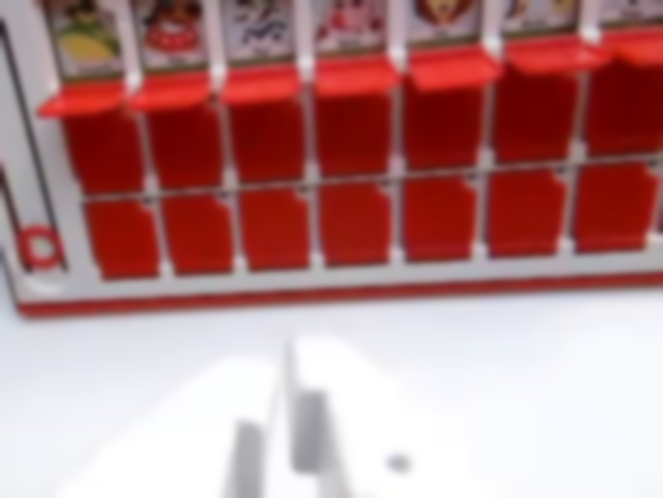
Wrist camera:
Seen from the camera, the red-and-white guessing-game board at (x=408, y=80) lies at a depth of 268 millimeters.
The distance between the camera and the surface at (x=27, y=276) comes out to 295 millimeters.
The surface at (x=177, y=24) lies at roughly 259 millimeters from the camera.
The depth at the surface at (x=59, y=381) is 297 millimeters.
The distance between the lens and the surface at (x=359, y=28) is 266 millimeters.
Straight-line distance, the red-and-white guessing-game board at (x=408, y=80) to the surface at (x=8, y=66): 144 millimeters.
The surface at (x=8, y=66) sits 254 millimeters from the camera.
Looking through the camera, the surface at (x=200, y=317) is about 309 millimeters away.
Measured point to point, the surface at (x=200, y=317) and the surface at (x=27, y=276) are 77 millimeters apart.
